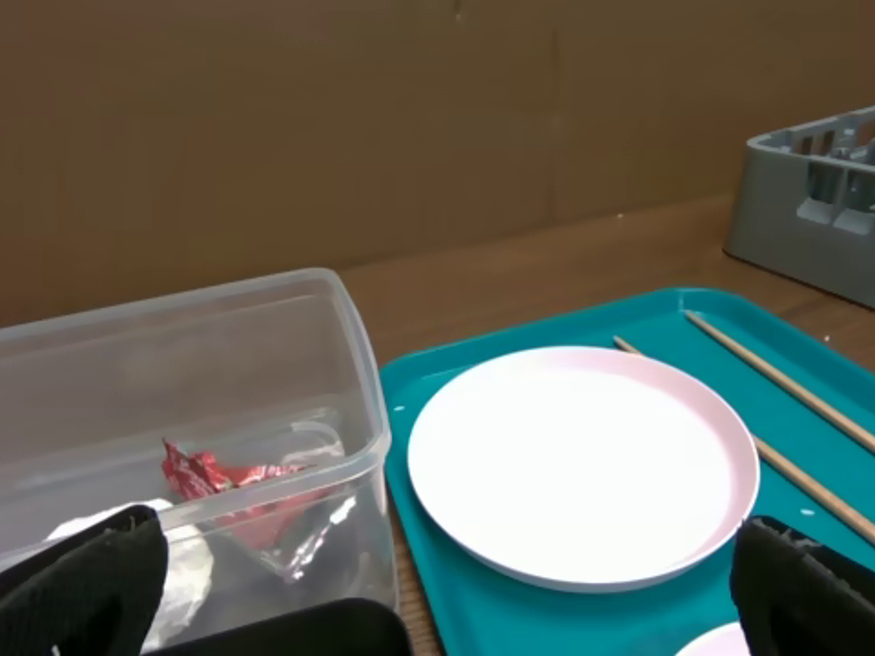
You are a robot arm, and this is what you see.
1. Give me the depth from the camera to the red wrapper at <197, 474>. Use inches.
The depth is 13.5 inches.
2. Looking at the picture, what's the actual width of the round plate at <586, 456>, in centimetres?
Best guess: 18.1 centimetres.
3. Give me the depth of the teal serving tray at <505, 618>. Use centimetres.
It's 26.5 centimetres away.
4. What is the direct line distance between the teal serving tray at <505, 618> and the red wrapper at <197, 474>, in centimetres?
About 19.5 centimetres.
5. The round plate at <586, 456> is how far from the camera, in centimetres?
I'd estimate 34.1 centimetres.
